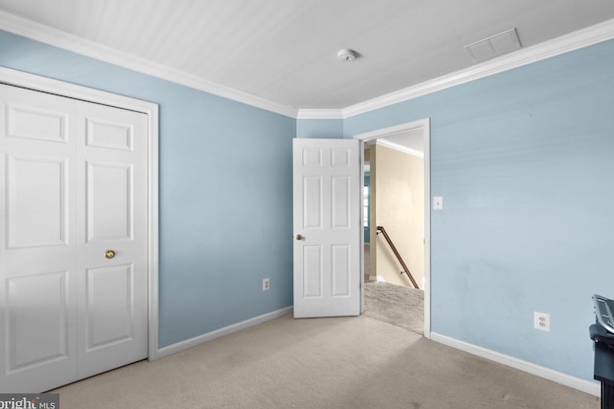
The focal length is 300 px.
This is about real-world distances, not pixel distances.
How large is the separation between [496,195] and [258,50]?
2172mm

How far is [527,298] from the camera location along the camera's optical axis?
221cm

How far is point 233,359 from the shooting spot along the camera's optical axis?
2396mm

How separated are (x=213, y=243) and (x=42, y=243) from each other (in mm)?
1200

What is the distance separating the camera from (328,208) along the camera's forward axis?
131 inches

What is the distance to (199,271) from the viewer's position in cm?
267

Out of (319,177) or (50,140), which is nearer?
(50,140)

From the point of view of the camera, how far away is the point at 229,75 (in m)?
2.60

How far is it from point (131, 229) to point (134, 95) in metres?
1.05

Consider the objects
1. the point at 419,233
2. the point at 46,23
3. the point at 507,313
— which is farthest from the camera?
the point at 419,233

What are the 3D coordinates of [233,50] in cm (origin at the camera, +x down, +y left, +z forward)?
(-114, 55, 220)

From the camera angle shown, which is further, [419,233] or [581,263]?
[419,233]

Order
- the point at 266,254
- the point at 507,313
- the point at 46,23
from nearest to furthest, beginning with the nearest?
the point at 46,23 < the point at 507,313 < the point at 266,254

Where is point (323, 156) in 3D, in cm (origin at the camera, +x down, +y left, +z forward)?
(-54, -18, 333)

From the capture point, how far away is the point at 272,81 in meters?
2.73

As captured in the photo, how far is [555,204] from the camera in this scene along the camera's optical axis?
2.10 metres

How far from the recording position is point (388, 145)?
546 centimetres

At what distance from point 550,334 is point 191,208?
2957mm

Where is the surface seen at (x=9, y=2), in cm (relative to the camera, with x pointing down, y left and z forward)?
(-115, 169, 168)

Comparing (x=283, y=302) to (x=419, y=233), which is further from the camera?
(x=419, y=233)

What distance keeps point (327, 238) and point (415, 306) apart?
1458 mm

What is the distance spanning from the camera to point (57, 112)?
1980 millimetres

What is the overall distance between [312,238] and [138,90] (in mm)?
2134
